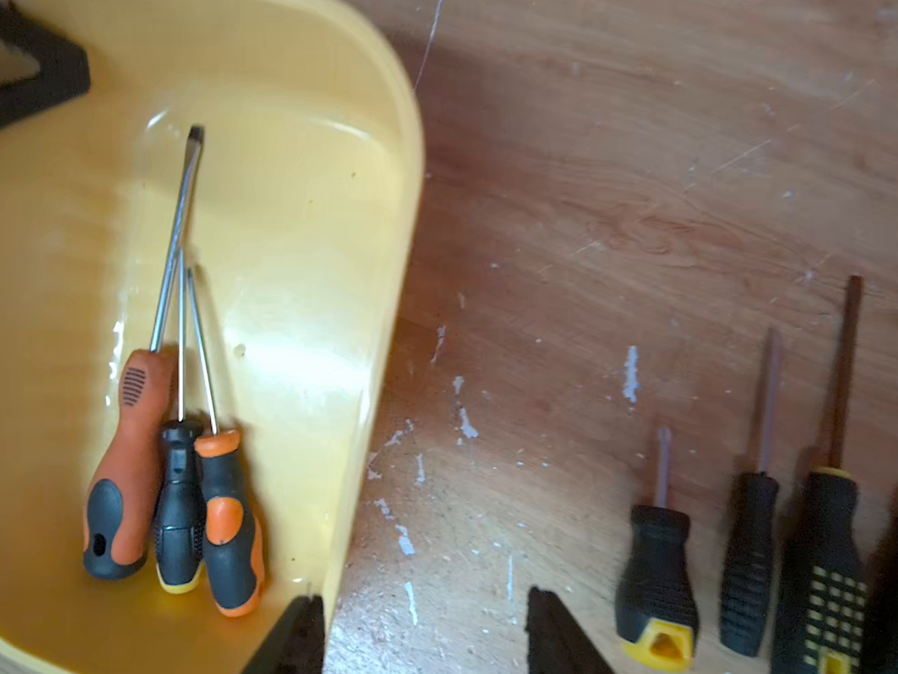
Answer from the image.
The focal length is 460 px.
If the camera pans steadily, which direction, left or right, makes the black screwdriver at (x=749, y=554) drop out of view soonest?
Answer: left
If paper is unrolled rightward across the image from beyond both, which of the small screwdriver at (x=822, y=588) or the orange screwdriver at (x=125, y=480) vanishes under it first?
Answer: the orange screwdriver
To slide the small screwdriver at (x=822, y=588) toward the orange screwdriver at (x=125, y=480), which way do I push it, right or left, from the camera's view?
Answer: left
If the black screwdriver at (x=749, y=554) is the target, which direction of camera turn would worsen the aim, left or right?
Answer: left
